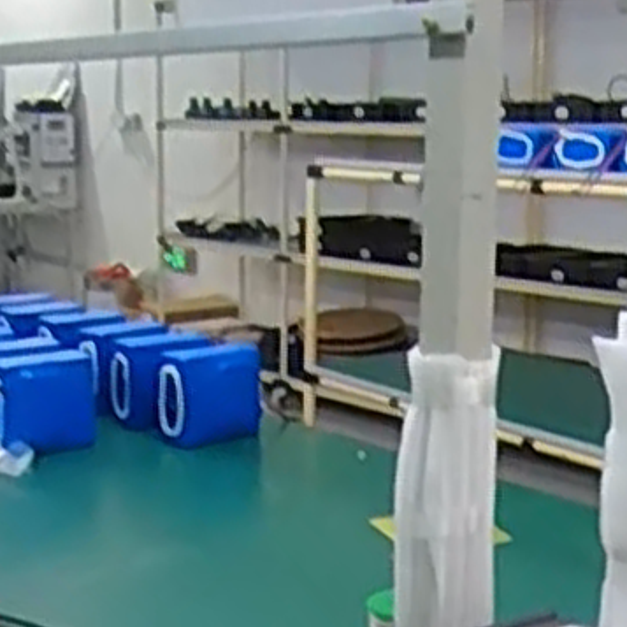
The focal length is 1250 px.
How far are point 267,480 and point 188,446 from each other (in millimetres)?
145

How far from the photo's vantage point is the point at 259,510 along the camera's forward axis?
6.312 ft

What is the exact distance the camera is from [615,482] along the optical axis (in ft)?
2.510

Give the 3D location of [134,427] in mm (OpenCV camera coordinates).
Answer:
(-261, 169, 1901)

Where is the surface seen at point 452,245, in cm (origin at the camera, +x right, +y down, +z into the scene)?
(10.3, -5.1, 92.7)

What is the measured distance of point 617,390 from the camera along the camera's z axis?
75.4 centimetres

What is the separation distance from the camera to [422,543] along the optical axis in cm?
92.0

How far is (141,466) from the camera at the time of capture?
1872 mm

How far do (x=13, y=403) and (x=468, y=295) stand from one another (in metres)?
1.043

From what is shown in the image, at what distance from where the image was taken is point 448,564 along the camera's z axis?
3.012 ft

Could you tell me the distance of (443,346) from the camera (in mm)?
916

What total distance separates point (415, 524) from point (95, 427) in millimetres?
1050

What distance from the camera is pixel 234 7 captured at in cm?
106.0

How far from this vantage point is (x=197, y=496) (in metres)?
1.909

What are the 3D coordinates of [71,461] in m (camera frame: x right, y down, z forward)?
(-0.333, 0.205, 1.804)
